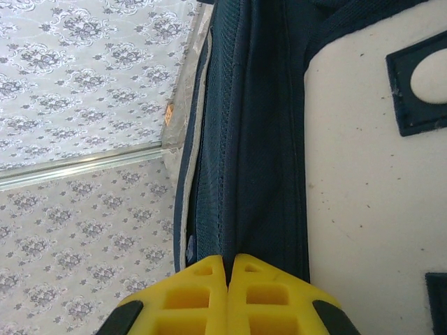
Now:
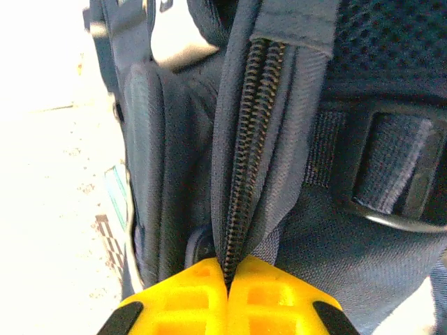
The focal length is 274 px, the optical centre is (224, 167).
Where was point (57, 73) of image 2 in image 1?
[151, 112]
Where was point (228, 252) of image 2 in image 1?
moved
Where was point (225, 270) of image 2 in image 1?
on the gripper
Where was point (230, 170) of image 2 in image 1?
moved
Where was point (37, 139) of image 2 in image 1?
[129, 179]
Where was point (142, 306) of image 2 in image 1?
on the gripper
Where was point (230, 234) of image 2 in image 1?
moved
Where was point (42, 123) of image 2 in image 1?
[133, 163]
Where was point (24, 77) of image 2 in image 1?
[124, 117]
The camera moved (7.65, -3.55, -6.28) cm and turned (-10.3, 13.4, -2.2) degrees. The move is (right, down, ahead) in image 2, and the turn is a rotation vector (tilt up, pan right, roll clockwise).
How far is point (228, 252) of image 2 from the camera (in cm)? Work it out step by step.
Match in image 1: it moved, so can't triangulate
Estimated depth ≈ 8.0 cm
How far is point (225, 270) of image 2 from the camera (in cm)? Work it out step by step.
Match in image 1: it moves with the camera, so can't triangulate
Estimated depth ≈ 8.0 cm
